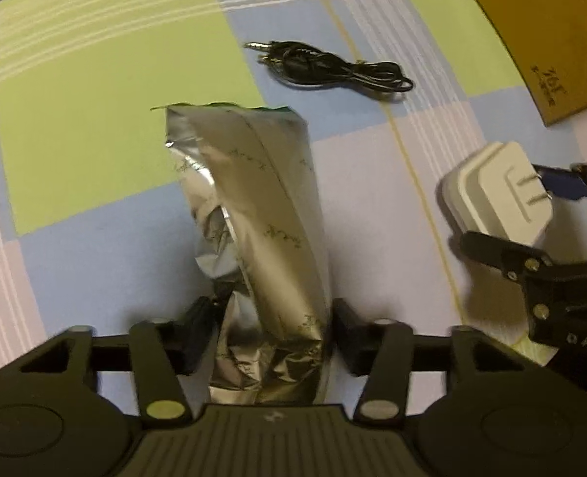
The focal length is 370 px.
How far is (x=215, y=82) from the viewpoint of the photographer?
18.1cm

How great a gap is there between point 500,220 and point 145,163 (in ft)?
0.61

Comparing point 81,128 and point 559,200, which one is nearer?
point 81,128

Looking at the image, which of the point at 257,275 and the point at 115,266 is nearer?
the point at 257,275

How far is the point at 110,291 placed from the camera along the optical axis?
0.16 meters

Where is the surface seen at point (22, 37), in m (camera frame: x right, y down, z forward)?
(-0.163, -0.120, 0.150)

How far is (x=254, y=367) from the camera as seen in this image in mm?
117

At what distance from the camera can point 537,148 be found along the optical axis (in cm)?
24.6

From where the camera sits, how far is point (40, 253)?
149 millimetres

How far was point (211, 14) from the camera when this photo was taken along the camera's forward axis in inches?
7.24

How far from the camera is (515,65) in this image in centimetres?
25.2

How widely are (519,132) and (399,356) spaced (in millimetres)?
244

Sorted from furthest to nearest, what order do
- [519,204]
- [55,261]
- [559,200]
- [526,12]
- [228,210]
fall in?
[559,200] → [526,12] → [519,204] → [55,261] → [228,210]

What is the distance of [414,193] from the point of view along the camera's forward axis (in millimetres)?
206

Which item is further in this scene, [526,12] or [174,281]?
[526,12]

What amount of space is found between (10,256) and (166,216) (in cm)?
8.7

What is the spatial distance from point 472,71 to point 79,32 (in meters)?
0.27

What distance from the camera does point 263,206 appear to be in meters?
0.12

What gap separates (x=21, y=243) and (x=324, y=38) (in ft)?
0.68

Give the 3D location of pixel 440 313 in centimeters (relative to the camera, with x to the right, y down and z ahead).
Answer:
(8.8, 4.5, 20.3)

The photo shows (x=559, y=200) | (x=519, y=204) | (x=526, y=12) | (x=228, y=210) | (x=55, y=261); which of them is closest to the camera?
(x=228, y=210)

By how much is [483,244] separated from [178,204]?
0.16 meters

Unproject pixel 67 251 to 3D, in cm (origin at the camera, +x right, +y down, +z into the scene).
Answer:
(-10.9, 0.8, 15.3)
